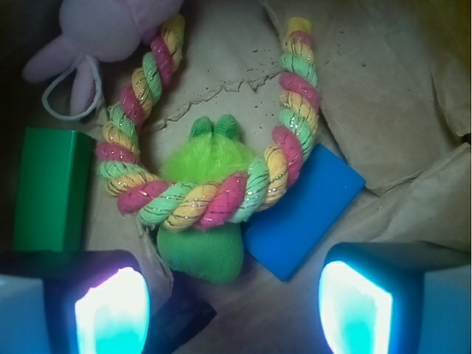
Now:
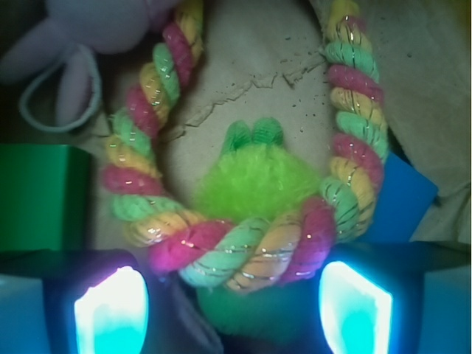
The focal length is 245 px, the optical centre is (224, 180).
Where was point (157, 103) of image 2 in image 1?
[142, 99]
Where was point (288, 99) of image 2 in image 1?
[251, 101]
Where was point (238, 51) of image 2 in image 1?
[213, 61]
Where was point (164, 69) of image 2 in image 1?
[149, 73]
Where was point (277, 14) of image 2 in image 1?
[248, 30]
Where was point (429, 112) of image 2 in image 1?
[373, 114]
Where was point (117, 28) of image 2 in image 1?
[115, 43]
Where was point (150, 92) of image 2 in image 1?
[138, 90]
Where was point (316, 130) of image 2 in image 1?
[272, 127]
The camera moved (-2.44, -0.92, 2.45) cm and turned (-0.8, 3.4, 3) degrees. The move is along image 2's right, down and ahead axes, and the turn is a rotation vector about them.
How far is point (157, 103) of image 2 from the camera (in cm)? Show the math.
In image 1: (142, 99)
Lens distortion: small
Corrected for the turn = (142, 99) rotated by (0.8, -3.4, -3) degrees = (121, 98)
Disparity in x = 121 - 157 = -36 px
Pixels from centre = 121 - 224 = -103 px
Depth = (focal length × move right - pixels from centre × move ahead) / disparity = (245 × (-2.44) - (-103) × 2.45) / (-36) = (-597.8 - (-252.35)) / (-36) = -345.45 / (-36) = 9.6 cm
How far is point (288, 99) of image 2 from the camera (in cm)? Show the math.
In image 1: (251, 101)
Lens distortion: small
Corrected for the turn = (251, 101) rotated by (0.8, -3.4, -3) degrees = (232, 97)
Disparity in x = 232 - 288 = -56 px
Pixels from centre = 232 - 224 = 8 px
Depth = (focal length × move right - pixels from centre × move ahead) / disparity = (245 × (-2.44) - 8 × 2.45) / (-56) = (-597.8 - 19.6) / (-56) = -617.4 / (-56) = 11.0 cm
